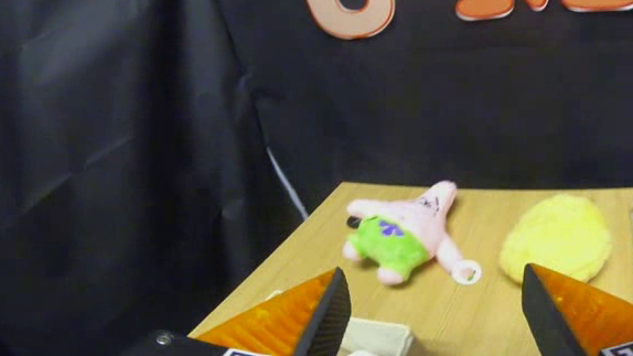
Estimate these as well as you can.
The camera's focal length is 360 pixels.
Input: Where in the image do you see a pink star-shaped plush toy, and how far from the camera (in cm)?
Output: column 410, row 230, 56.1cm
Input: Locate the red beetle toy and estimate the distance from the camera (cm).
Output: red beetle toy not found
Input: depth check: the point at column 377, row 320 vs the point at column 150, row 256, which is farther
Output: the point at column 150, row 256
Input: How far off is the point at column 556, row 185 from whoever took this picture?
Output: ~70.4cm
